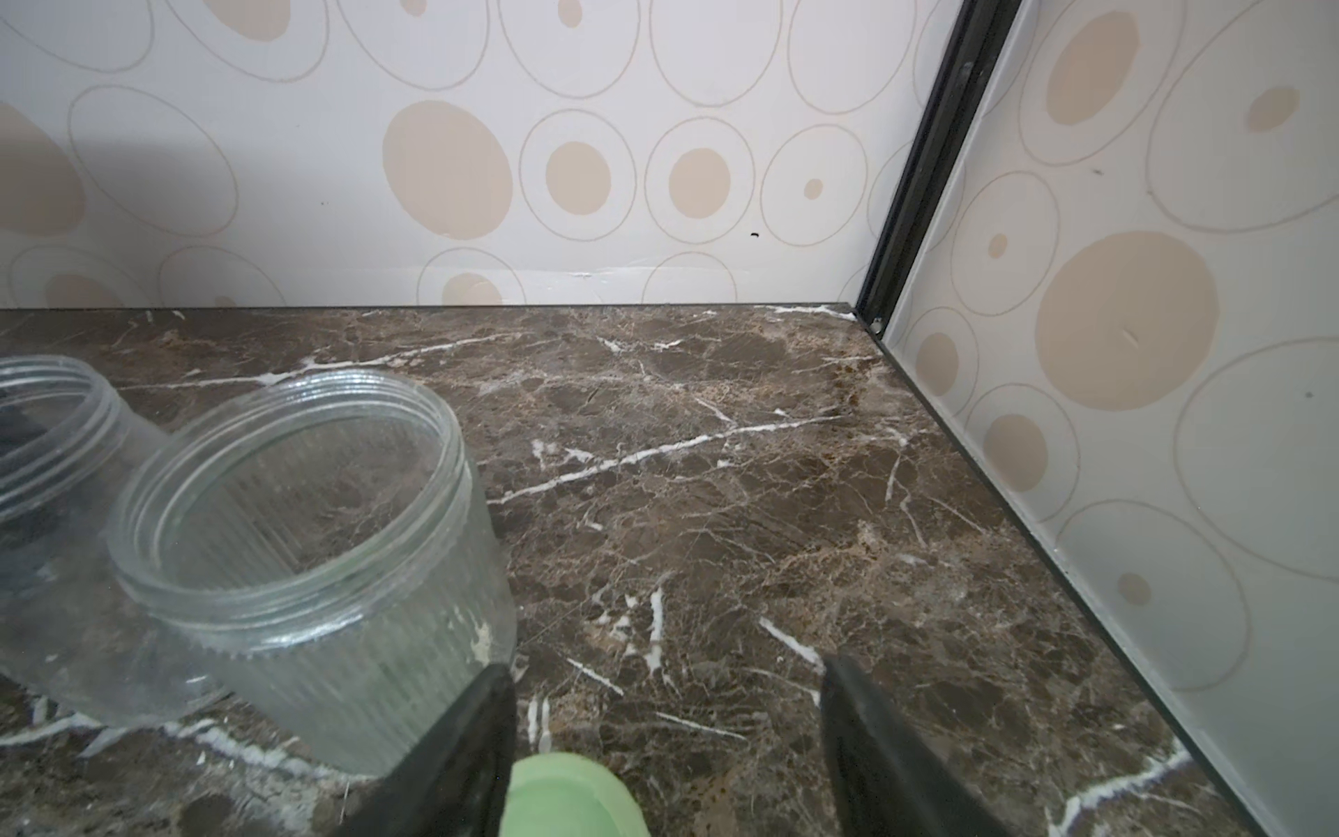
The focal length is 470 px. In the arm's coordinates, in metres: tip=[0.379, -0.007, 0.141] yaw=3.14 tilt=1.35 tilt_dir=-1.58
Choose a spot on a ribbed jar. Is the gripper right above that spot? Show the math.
Ribbed jar: at (310, 579)
Going straight down, the gripper lands: below the image
Offset right in the image: about -0.080 m
Offset up in the image: about 0.017 m
Image right, in the arm's axes = (cos(yaw), sin(yaw)) = (cos(3.14), sin(3.14)) = (-1.000, 0.002)
Image up, in the arm's axes = (-sin(yaw), cos(yaw)) = (-0.002, -1.000)
Move = offset right * image right + offset up * image up = -0.080 * (-1.000, 0.002) + 0.017 * (-0.002, -1.000) = (0.080, -0.017) m
Goal = tip + move = (0.379, -0.007) + (0.080, -0.017) = (0.459, -0.024) m
Distance to move = sqrt(0.080^2 + (-0.017)^2) = 0.082 m
Lined up (within 0.02 m)? 0.082 >= 0.02, so no
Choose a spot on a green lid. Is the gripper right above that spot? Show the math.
Green lid: at (566, 792)
Going straight down, the gripper lands: below the image
Offset right in the image: about -0.032 m
Offset up in the image: about 0.012 m
Image right, in the arm's axes = (cos(yaw), sin(yaw)) = (cos(3.14), sin(3.14)) = (-1.000, 0.002)
Image up, in the arm's axes = (-sin(yaw), cos(yaw)) = (-0.002, -1.000)
Move = offset right * image right + offset up * image up = -0.032 * (-1.000, 0.002) + 0.012 * (-0.002, -1.000) = (0.032, -0.012) m
Goal = tip + move = (0.379, -0.007) + (0.032, -0.012) = (0.411, -0.019) m
Distance to move = sqrt(0.032^2 + (-0.012)^2) = 0.034 m
Lined up (within 0.02 m)? 0.034 >= 0.02, so no
